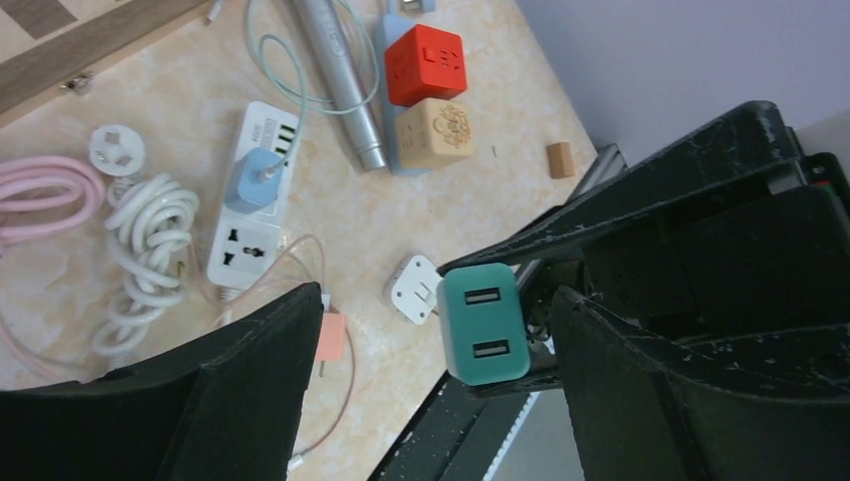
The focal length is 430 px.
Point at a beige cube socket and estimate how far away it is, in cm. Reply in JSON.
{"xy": [432, 127], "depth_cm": 40.8}
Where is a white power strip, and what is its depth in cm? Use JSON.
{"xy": [243, 255], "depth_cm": 34.6}
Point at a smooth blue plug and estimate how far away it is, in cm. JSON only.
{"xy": [252, 189], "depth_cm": 31.5}
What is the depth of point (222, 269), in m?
0.335
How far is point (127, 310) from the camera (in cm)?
30.4
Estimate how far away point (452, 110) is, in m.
0.426
